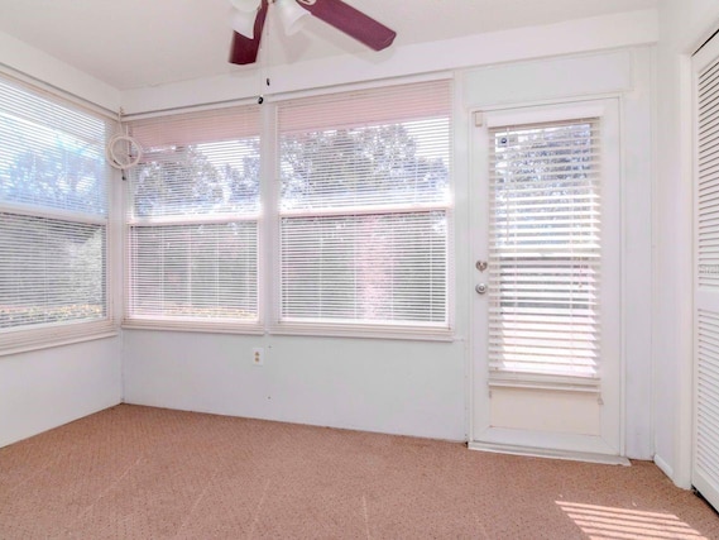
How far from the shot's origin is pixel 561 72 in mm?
2261

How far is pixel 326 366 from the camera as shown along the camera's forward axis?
2624 mm

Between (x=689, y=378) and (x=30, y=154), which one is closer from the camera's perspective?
(x=689, y=378)

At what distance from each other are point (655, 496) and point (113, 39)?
12.2 feet

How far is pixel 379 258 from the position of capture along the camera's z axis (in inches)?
100

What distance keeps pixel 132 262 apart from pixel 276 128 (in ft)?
5.04

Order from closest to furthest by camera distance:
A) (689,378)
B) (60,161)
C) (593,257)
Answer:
(689,378), (593,257), (60,161)

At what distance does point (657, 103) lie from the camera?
2.13m

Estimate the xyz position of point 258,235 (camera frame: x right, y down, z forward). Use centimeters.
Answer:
(-71, -24, 276)

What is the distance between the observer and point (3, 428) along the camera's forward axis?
89.5 inches

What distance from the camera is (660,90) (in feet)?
6.90

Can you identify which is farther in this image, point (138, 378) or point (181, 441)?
point (138, 378)

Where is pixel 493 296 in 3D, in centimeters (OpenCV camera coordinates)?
(78, 16, 235)

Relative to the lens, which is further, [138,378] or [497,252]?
[138,378]

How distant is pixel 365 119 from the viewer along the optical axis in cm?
255

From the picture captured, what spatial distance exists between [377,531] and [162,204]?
2582 mm

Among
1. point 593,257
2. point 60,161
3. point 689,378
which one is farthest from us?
point 60,161

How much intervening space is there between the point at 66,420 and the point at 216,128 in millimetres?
2237

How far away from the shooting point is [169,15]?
2.12 metres

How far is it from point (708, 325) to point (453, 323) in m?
1.16

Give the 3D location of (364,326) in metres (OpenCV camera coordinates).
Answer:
(0.03, 0.36, 2.55)

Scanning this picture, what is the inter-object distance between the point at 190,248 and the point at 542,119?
246cm

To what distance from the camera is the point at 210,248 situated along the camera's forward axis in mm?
2867
